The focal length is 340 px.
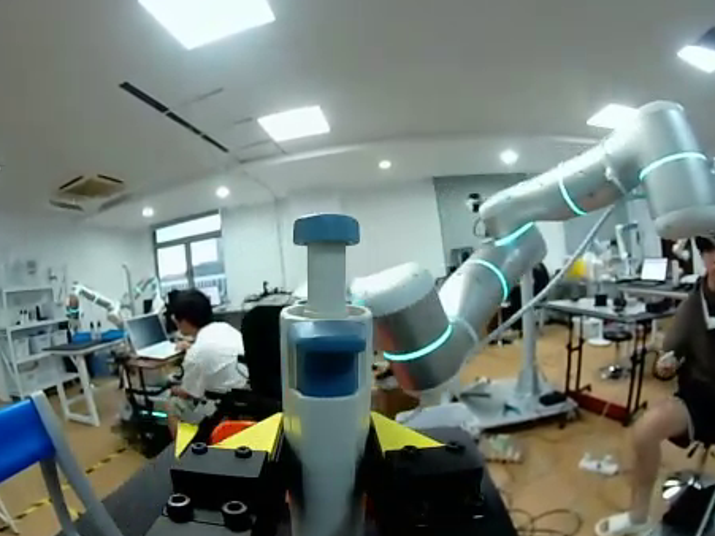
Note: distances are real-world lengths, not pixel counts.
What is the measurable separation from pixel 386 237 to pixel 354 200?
776 millimetres

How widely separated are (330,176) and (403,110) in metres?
1.91

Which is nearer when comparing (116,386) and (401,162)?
(116,386)

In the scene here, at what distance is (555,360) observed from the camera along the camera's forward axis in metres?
3.03

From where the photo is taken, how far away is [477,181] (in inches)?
210.11

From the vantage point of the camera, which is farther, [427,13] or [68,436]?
[68,436]

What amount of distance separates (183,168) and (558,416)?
449.6cm

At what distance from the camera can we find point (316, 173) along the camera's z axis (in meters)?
4.58

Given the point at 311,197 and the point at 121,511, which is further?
the point at 311,197

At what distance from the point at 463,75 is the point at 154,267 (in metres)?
5.74

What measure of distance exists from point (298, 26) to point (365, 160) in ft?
8.72

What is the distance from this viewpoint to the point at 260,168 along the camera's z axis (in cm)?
396.1

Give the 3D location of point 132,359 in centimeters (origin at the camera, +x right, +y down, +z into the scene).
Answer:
(-139.6, 55.7, 170.3)

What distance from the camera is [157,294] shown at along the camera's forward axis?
121.94 inches

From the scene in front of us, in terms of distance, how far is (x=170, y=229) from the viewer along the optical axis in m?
5.24

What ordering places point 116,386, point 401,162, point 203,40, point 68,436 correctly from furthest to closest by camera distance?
point 401,162 → point 116,386 → point 68,436 → point 203,40

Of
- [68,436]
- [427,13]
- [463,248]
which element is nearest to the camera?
[427,13]

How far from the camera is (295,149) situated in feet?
12.42

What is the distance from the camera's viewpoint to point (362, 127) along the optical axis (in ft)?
11.24

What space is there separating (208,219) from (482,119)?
14.545 ft

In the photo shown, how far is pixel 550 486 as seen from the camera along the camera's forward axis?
1.21 meters

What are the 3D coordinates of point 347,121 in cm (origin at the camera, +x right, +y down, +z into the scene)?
(-7.1, -150.9, 323.3)

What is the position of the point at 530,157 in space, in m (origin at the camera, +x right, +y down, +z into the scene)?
(2.650, -1.694, 4.461)
